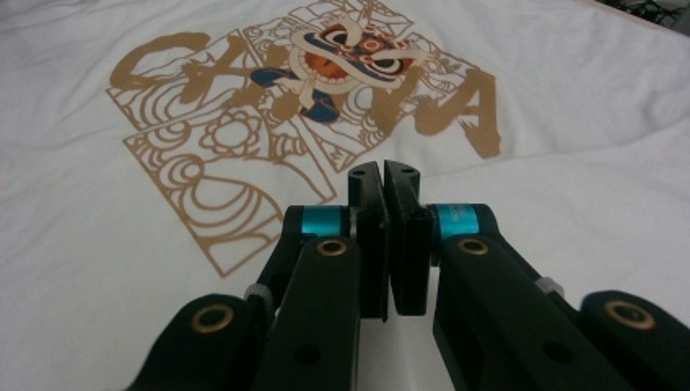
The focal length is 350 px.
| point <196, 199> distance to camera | 0.19 metres. |
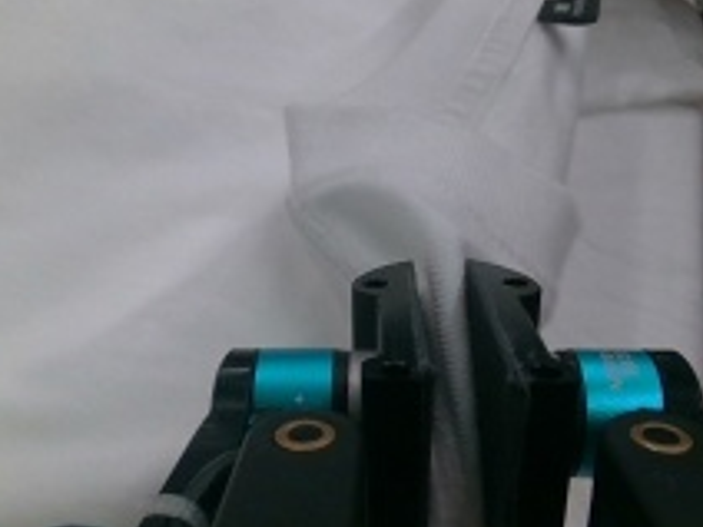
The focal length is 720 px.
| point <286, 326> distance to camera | 0.16 metres. |
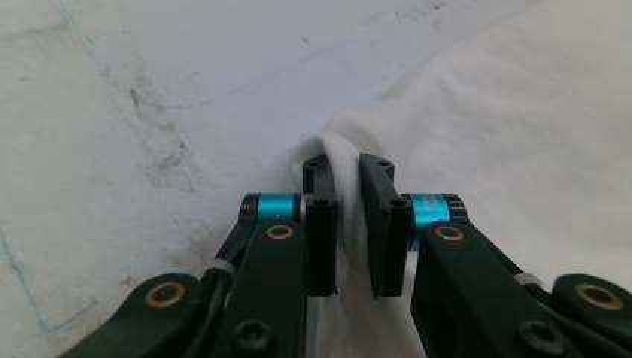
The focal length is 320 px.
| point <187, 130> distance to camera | 0.12 metres. |
